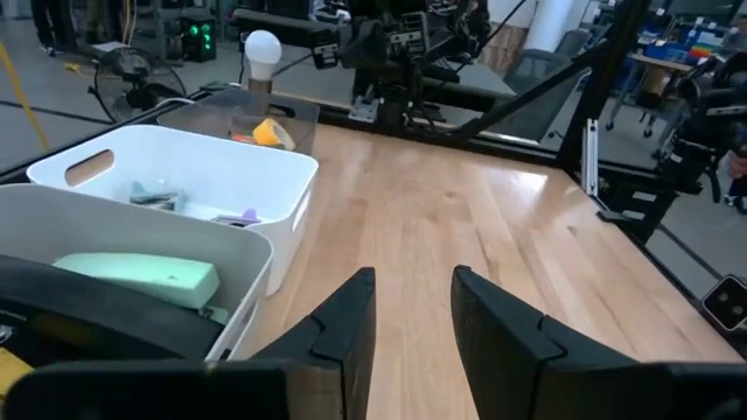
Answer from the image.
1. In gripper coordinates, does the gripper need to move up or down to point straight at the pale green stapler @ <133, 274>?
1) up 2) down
2) down
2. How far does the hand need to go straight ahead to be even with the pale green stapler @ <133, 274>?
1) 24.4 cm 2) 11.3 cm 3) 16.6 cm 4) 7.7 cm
2) 11.3 cm
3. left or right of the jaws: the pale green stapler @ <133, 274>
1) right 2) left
2) left
